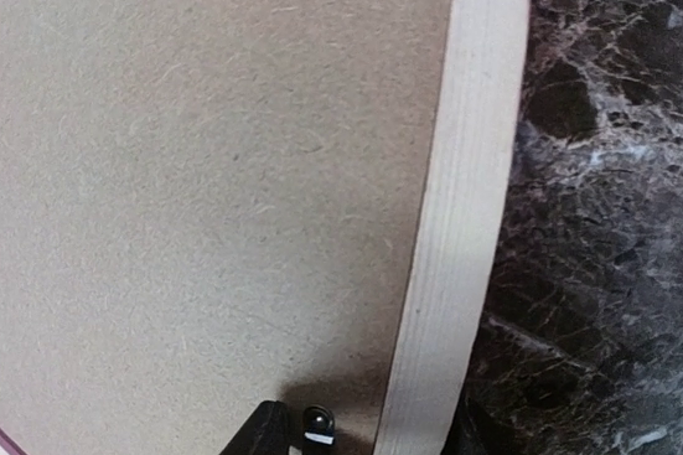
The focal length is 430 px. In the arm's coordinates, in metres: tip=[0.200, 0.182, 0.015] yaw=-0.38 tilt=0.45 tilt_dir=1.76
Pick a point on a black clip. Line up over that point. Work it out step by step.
Black clip: pixel (316, 441)
Where the gripper would land: (368, 419)
Offset right in the picture ≈ -0.012 m
Offset up in the picture ≈ -0.007 m
Picture right, in the arm's axes = (cos(yaw), sin(yaw)) = (cos(-0.38), sin(-0.38)) = (0.929, -0.371)
Picture up, in the arm's axes = (-sin(yaw), cos(yaw)) = (0.371, 0.929)
Move = offset right × picture right + offset up × picture up = -0.012 × (0.929, -0.371) + (-0.007) × (0.371, 0.929) = (-0.014, -0.002) m
New position = tip + move = (0.200, 0.182) + (-0.014, -0.002) = (0.186, 0.180) m
Distance to move = √((-0.014)² + (-0.002)²) = 0.014 m
Lined up to begin with (within 0.02 m)? 0.014 < 0.02, so yes
